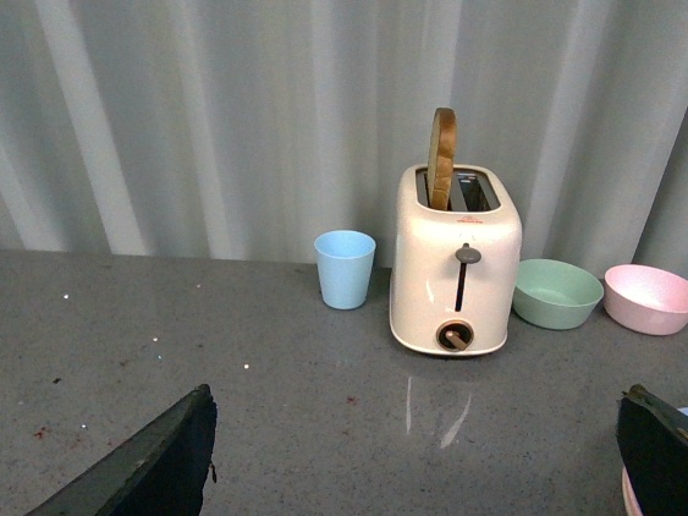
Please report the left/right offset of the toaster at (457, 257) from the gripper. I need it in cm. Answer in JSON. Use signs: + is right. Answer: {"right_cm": 7.4}
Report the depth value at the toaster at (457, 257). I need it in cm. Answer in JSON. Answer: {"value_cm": 46.6}
